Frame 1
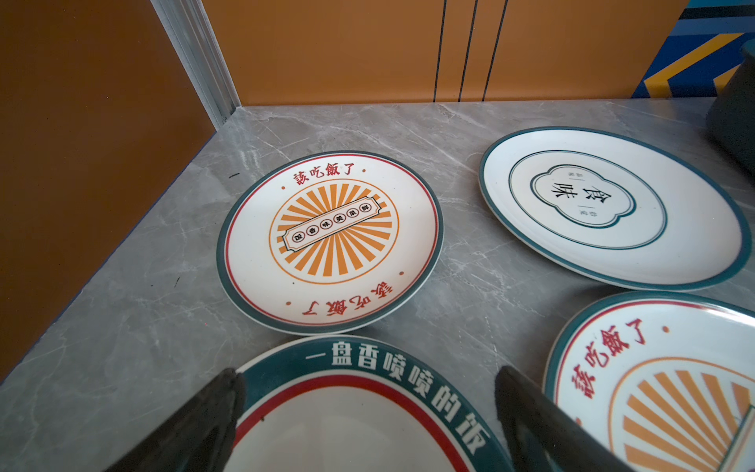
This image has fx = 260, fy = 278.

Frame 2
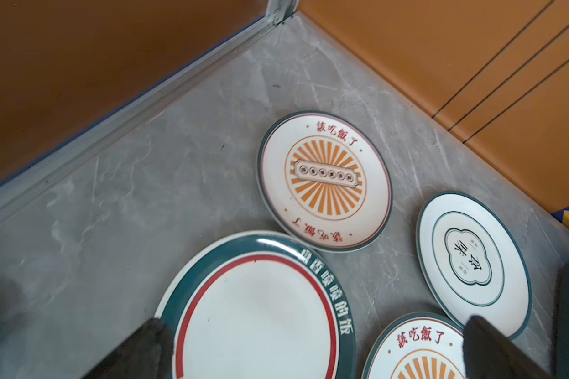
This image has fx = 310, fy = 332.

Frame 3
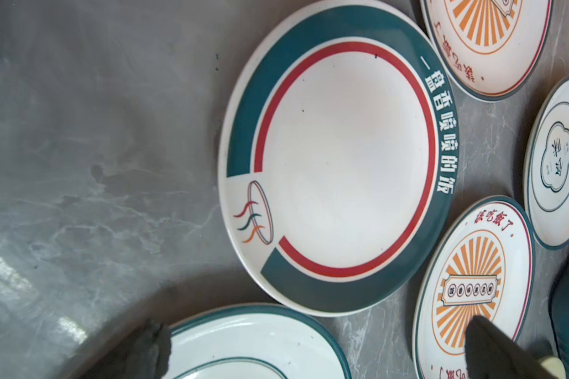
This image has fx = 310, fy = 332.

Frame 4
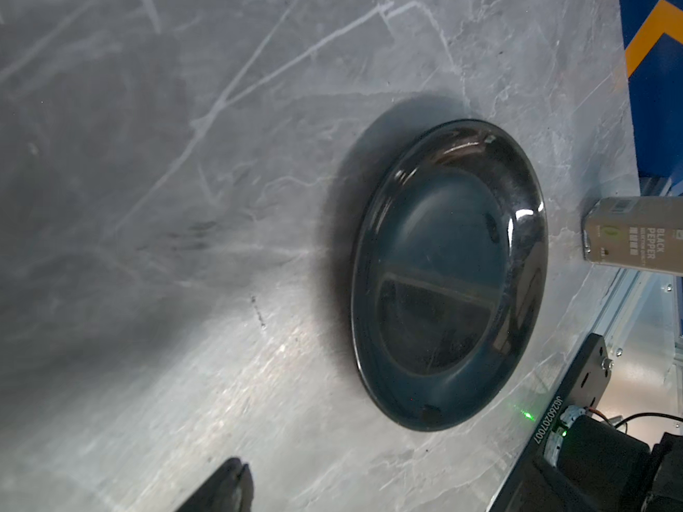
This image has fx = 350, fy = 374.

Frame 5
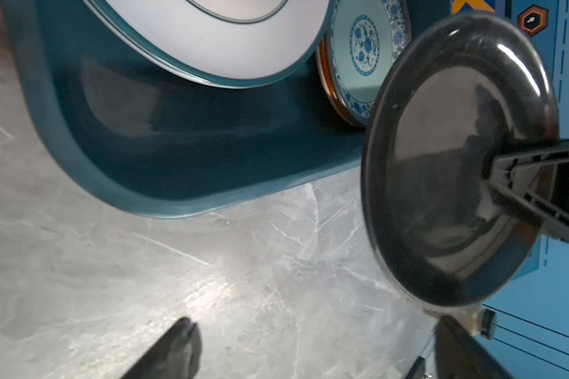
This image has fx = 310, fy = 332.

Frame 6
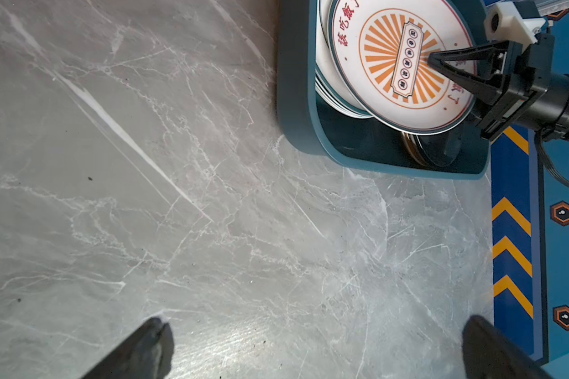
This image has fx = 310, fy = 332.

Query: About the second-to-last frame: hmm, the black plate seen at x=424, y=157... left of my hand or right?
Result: Easy: right.
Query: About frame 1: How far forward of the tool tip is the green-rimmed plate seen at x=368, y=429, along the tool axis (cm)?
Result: Approximately 2.3cm.
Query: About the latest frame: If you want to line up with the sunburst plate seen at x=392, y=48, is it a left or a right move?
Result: I'm going with right.
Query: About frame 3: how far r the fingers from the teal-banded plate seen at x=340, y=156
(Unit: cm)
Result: Something like 12.3cm.
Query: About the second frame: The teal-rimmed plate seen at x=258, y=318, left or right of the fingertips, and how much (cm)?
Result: My estimate is 5.2cm left.
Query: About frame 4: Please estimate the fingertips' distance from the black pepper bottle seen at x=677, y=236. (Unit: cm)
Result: The gap is 26.1cm.
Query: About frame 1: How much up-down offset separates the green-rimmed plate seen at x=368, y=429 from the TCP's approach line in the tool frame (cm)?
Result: Approximately 6.8cm down.
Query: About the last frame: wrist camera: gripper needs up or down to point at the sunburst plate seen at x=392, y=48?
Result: Up, in its own frame.
